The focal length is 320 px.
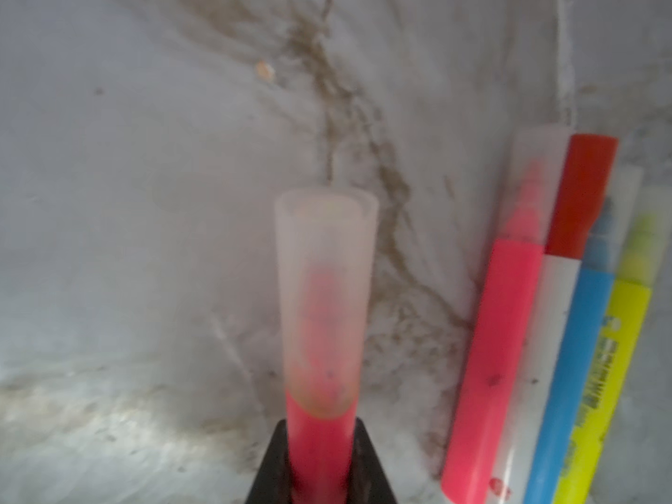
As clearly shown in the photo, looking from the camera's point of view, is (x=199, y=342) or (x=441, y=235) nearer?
(x=199, y=342)

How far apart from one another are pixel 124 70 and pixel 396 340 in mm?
109

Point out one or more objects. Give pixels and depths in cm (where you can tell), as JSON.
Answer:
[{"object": "clear pen cap", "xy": [325, 293]}, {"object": "neon pink pen", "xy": [317, 464]}, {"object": "red cap", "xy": [584, 196], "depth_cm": 10.8}]

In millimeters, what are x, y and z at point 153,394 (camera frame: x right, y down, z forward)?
(-54, 39, 90)

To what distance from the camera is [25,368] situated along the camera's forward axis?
0.259 ft

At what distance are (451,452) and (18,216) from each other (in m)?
0.153

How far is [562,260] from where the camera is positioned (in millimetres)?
111

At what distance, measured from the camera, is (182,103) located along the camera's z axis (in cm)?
8.2

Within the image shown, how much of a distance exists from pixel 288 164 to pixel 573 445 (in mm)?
153

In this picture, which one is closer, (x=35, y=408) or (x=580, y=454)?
(x=35, y=408)

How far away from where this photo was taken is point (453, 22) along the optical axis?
0.102 meters

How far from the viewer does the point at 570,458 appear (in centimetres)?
13.3

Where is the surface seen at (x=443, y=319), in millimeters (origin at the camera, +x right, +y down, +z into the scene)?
(39, 23, 117)

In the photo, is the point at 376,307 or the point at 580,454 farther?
the point at 580,454

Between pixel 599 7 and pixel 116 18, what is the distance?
0.510 ft

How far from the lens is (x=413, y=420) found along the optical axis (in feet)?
0.394

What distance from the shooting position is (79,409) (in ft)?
0.277

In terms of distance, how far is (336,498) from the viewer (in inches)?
2.81
